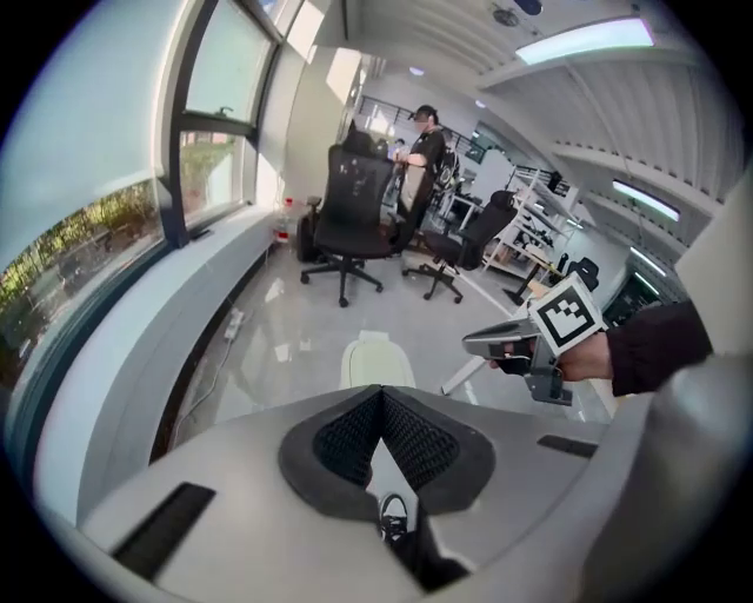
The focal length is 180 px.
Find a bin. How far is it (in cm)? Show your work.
Pixel: (374, 360)
Edges: (341, 359), (407, 358)
Size in pixels = √((407 − 341)² + (359 − 358)²) = 66 px
Physical size ≈ 21.5 cm
Depth = focal length × physical size ÷ size in pixels = 180 × 21.5 ÷ 66 = 58.6 cm
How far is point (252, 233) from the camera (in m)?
1.056
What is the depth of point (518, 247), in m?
2.421
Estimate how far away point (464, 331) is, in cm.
144.2
